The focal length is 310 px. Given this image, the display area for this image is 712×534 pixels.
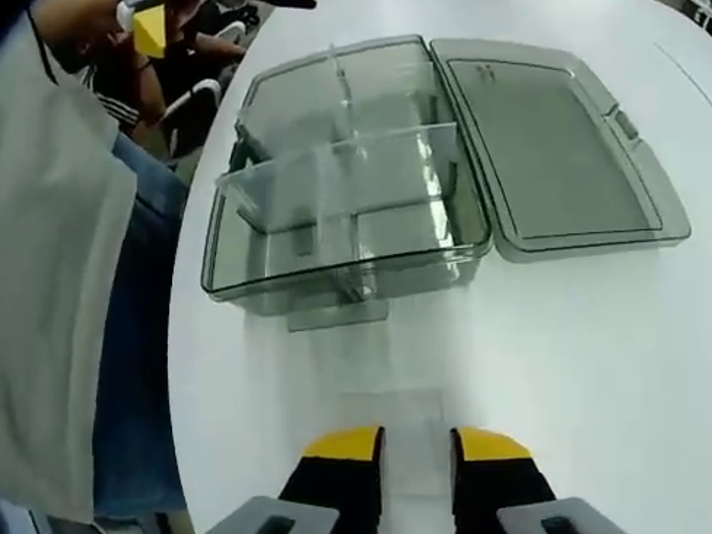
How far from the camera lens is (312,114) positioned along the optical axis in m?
0.216

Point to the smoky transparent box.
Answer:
(345, 213)

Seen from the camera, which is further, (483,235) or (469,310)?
(469,310)

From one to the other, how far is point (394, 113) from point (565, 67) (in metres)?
0.137

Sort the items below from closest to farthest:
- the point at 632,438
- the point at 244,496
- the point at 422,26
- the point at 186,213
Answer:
the point at 632,438
the point at 244,496
the point at 186,213
the point at 422,26

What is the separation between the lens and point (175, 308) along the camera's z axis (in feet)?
0.593

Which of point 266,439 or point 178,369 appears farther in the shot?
point 178,369

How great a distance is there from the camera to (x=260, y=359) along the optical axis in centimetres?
15.1

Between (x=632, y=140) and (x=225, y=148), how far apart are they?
0.967ft

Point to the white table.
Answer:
(674, 374)

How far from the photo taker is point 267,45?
1.016 ft

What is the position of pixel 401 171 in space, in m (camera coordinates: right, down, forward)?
(0.020, -0.045, 0.138)

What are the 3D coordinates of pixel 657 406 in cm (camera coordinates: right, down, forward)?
(14.8, 6.8, 8.5)

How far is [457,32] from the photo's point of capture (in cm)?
23.1

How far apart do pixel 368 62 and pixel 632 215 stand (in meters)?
0.189

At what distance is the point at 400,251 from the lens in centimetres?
15.3

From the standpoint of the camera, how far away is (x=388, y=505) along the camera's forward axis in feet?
0.355

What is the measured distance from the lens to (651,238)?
9.4 centimetres

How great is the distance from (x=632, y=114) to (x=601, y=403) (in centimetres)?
22.9
